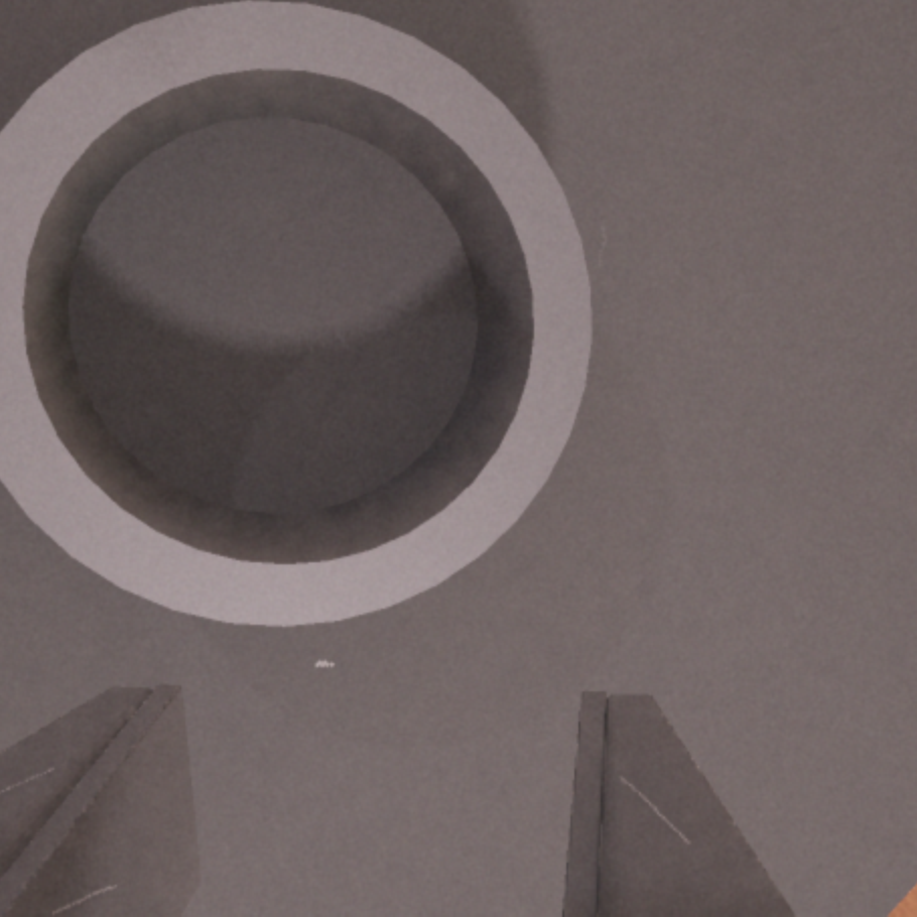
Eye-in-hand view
The remaining forward travel before the fingers are even with the roll of tape seen at (180, 97) is 110 millimeters.
Measured in the wrist cam image, the roll of tape seen at (180, 97)'s vertical distance from the end effector's aim line is 51 millimeters up.
Seen from the wrist camera, the roll of tape seen at (180, 97) is offset from the fingertips by 52 millimeters left.
The remaining forward travel before the fingers are even with pixel (525, 664) is 148 millimeters.
